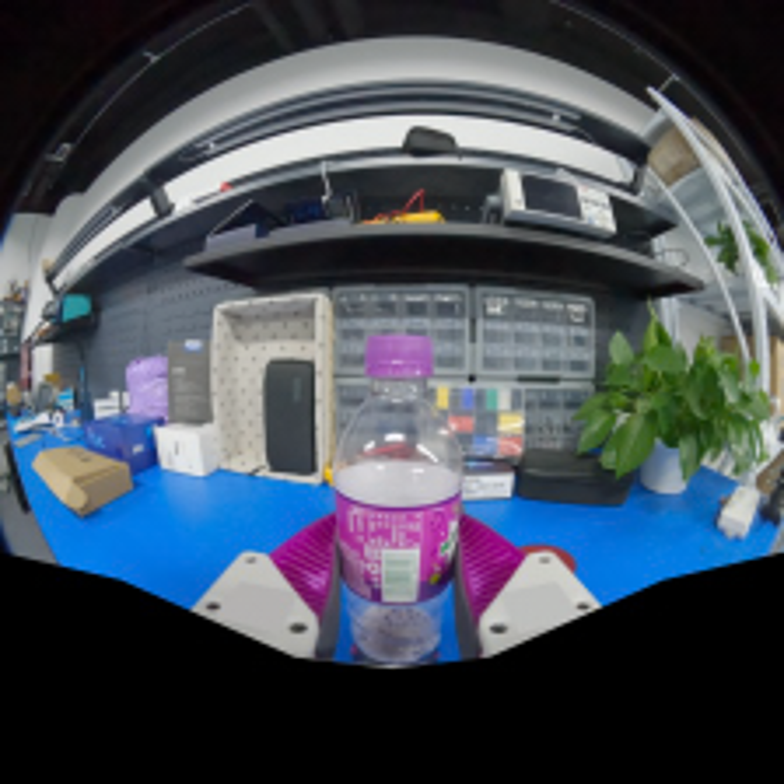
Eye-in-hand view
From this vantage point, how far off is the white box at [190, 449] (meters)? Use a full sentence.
The depth of the white box at [190, 449] is 0.512 m.
